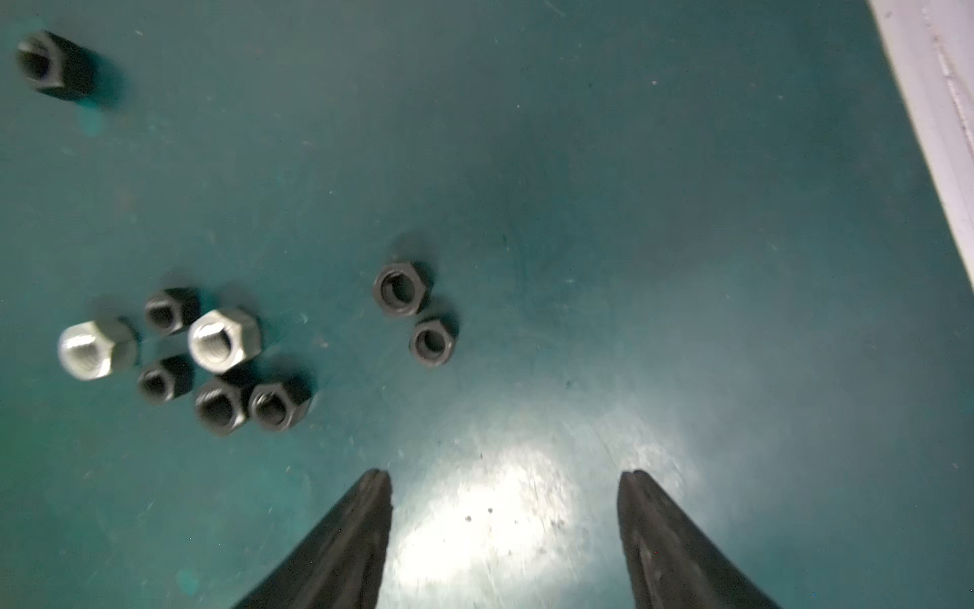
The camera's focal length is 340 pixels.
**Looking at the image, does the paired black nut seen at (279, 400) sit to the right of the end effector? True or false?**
false

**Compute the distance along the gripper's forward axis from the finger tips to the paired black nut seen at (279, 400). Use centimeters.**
6.1

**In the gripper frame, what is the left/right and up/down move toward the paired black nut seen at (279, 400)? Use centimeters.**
10.1 to the left, 2.4 down

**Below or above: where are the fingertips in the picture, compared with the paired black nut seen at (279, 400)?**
below

